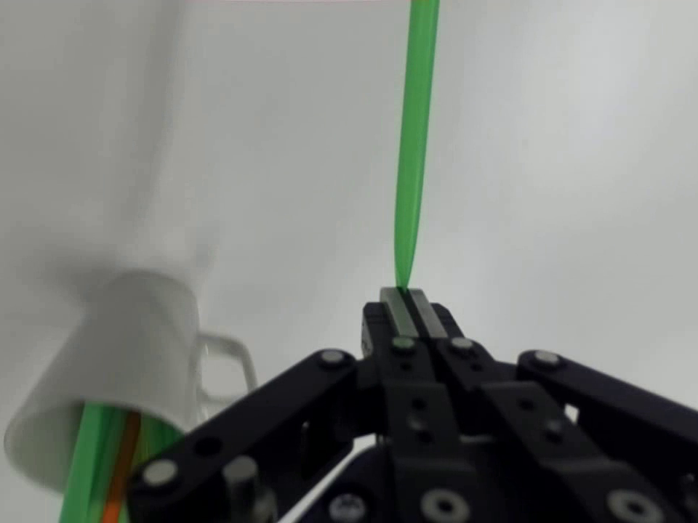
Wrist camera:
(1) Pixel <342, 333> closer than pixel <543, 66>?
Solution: No
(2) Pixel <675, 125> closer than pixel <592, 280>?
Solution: Yes
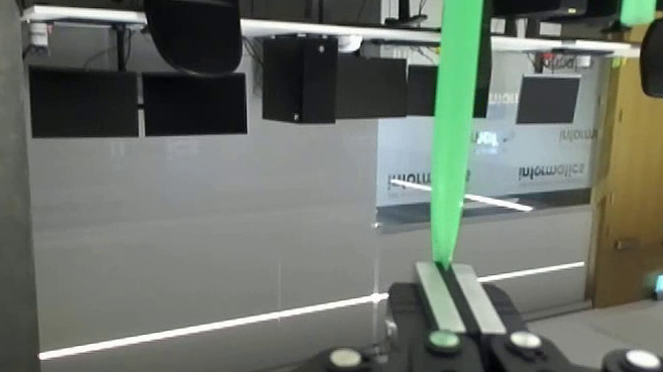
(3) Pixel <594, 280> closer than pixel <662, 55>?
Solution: No
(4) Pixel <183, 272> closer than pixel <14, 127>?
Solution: No
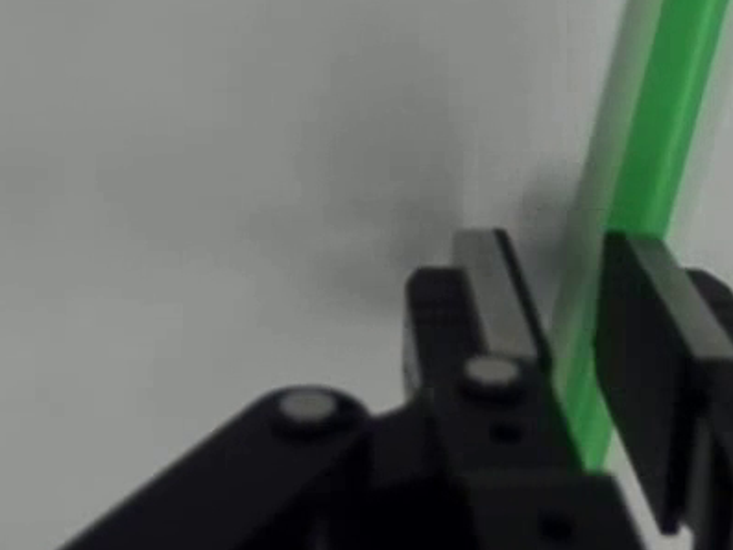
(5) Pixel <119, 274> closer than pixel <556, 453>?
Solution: No
